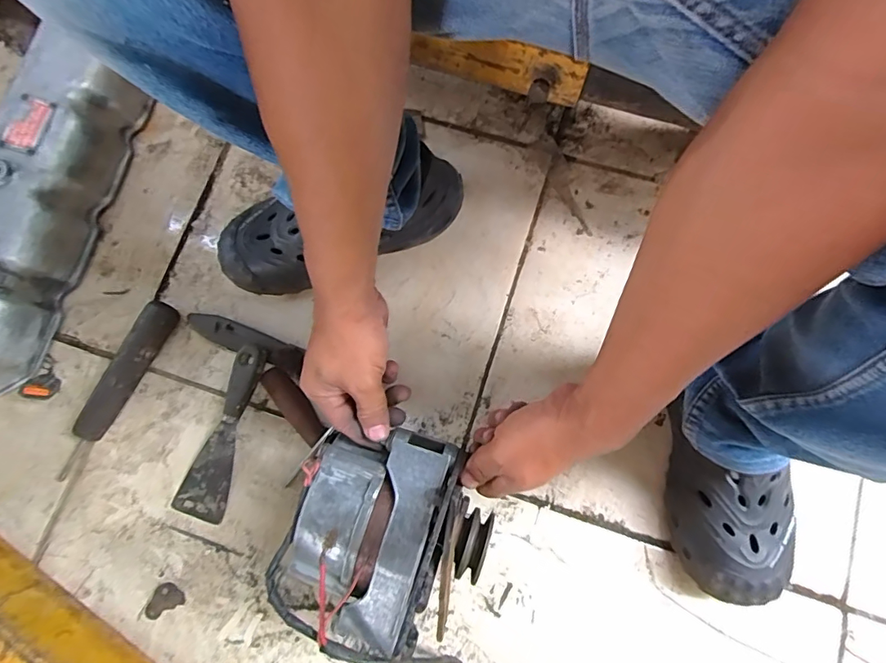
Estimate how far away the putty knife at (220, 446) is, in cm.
52.5
